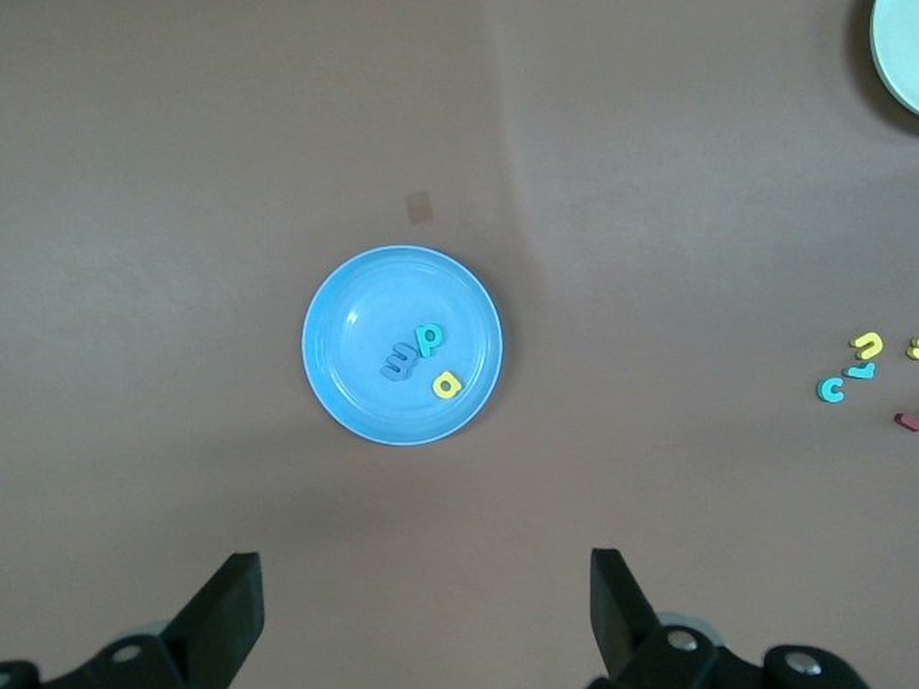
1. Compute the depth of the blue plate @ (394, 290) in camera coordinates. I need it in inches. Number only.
22.1
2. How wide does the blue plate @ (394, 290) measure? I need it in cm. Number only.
19.7
